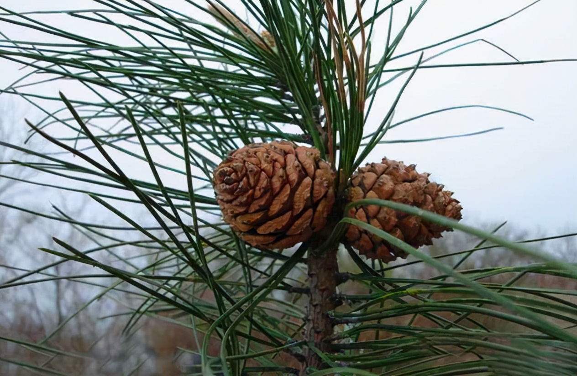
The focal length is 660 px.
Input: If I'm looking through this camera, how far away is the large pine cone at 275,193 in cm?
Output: 31.5 centimeters
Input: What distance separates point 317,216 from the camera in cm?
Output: 32.6 centimeters
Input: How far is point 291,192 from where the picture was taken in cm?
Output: 31.8 centimeters
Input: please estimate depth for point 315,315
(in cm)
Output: 35.6 centimeters
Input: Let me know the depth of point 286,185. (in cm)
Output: 31.8 centimeters
